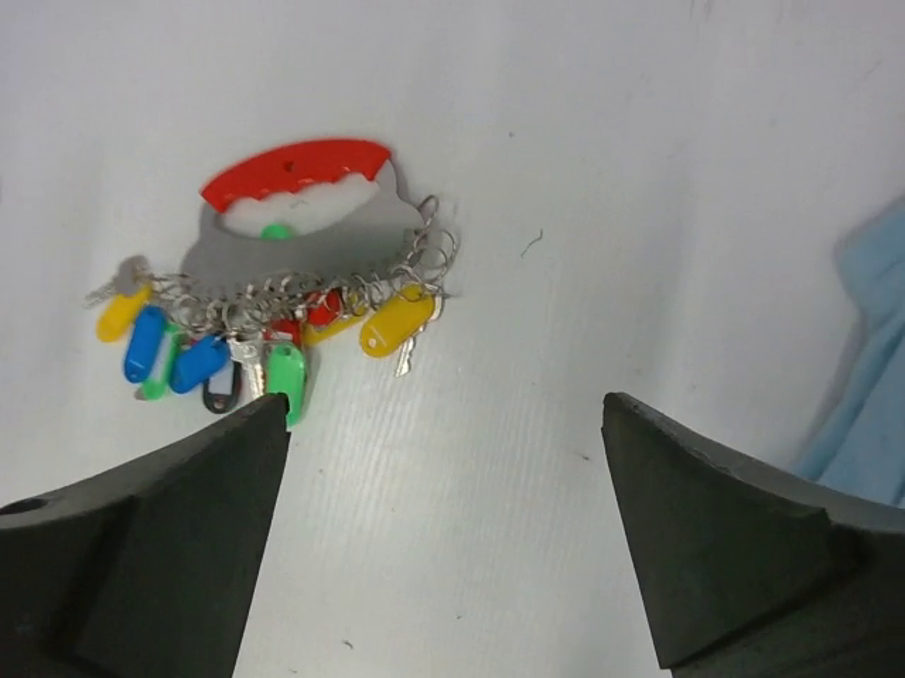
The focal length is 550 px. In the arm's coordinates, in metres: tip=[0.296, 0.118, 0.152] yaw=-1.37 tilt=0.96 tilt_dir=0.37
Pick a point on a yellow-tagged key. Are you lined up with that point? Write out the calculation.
Yellow-tagged key: at (406, 311)
Spot straight below the gripper: (511, 386)
Gap right in the picture ≈ -0.054 m
Gap up in the picture ≈ 0.040 m
Picture right, in the arm's axes = (cos(yaw), sin(yaw)) = (cos(-1.37), sin(-1.37)) = (0.199, -0.980)
Picture up, in the arm's axes = (-sin(yaw), cos(yaw)) = (0.980, 0.199)
Move = gap right · picture right + gap up · picture up = -0.054 · (0.199, -0.980) + 0.040 · (0.980, 0.199) = (0.028, 0.061) m
New position = tip + move = (0.296, 0.118) + (0.028, 0.061) = (0.324, 0.179) m
Distance to move = √(0.028² + 0.061²) = 0.067 m
Lined up (within 0.02 m)? 0.067 ≥ 0.02, so no
